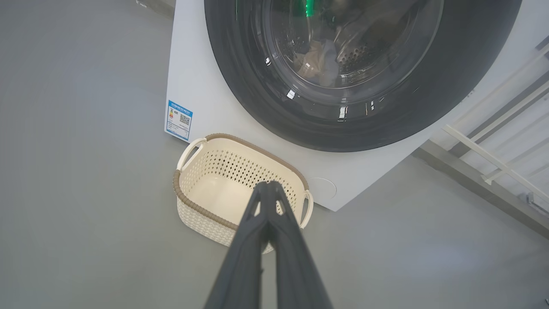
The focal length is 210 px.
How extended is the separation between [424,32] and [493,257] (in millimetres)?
1138

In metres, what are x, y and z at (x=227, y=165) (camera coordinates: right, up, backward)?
(-0.124, -0.044, -0.566)

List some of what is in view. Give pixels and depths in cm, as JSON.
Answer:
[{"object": "white railing", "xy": [493, 158], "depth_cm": 110.1}]

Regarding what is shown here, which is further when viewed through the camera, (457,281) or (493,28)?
(457,281)

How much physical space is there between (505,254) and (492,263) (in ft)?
0.626

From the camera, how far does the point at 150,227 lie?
425 millimetres

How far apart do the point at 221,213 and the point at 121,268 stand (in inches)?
8.48

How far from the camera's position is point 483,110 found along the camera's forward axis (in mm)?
1038

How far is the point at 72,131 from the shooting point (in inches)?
19.01

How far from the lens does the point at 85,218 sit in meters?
0.386

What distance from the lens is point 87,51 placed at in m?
0.652

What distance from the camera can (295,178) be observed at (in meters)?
0.534

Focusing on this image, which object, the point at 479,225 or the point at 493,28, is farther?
the point at 479,225

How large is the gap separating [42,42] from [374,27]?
36.49 inches

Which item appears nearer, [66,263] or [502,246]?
[66,263]

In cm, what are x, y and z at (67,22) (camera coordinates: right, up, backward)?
(-72.2, 44.6, -68.9)

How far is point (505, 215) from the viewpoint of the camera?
1.215 metres

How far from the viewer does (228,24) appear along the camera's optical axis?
357mm
